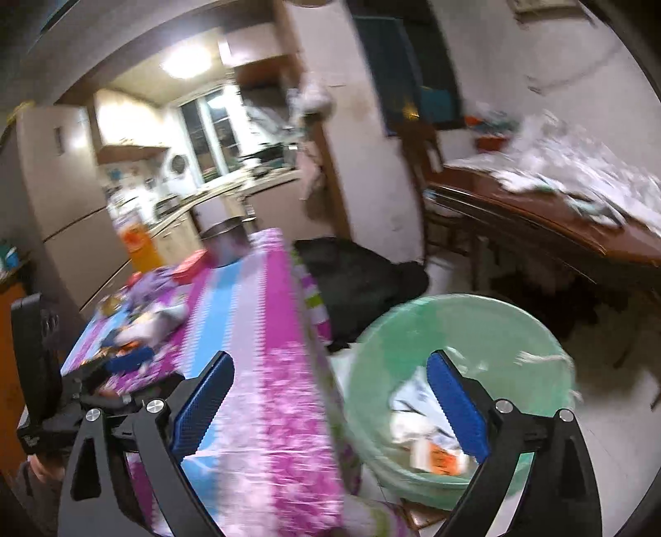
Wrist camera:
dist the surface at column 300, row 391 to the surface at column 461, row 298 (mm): 230
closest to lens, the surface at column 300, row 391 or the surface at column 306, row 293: surface at column 300, row 391
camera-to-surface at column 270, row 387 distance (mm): 265
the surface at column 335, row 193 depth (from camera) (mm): 1426
